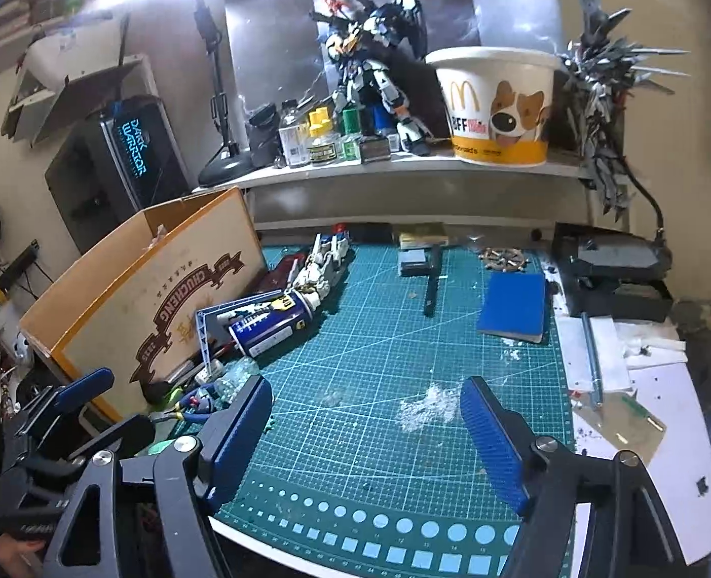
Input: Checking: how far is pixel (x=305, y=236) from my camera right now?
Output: 58.5 cm
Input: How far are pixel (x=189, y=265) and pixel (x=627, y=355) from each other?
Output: 52.0 cm
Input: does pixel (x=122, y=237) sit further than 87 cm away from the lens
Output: no
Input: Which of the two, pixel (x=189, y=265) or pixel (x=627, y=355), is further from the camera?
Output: pixel (x=189, y=265)
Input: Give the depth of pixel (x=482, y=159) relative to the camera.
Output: 33.4 cm
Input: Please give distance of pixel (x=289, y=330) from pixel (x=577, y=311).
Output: 34.0 cm
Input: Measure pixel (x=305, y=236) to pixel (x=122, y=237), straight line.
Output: 36.7 cm
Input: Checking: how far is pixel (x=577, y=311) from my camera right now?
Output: 29.7 cm
